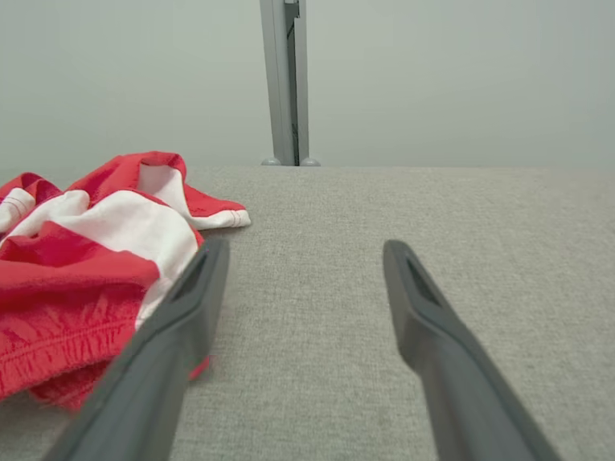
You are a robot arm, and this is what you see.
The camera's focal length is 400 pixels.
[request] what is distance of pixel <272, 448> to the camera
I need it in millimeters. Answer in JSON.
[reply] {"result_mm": 158}
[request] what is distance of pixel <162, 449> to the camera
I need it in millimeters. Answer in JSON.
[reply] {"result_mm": 65}
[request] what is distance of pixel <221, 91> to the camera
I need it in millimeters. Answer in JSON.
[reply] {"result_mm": 638}
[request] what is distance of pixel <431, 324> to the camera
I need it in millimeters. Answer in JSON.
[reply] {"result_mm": 79}
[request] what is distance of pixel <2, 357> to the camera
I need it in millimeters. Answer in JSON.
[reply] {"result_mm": 149}
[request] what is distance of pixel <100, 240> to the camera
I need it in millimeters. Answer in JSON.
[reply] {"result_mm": 208}
